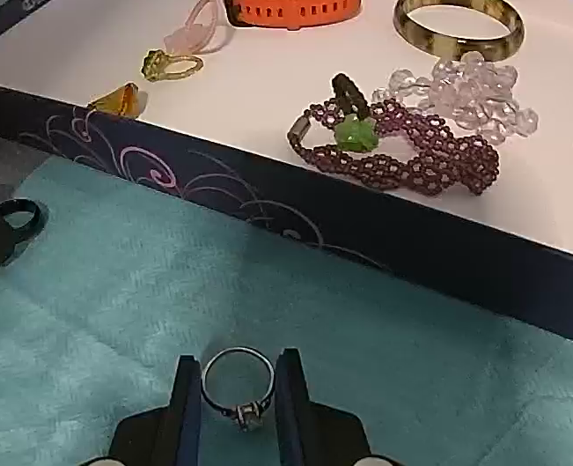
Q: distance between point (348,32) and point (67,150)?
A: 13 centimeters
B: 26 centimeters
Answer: A
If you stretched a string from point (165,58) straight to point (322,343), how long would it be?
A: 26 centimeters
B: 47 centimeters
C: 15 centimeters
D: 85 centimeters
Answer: C
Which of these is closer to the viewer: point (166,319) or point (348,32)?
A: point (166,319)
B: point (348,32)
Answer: A
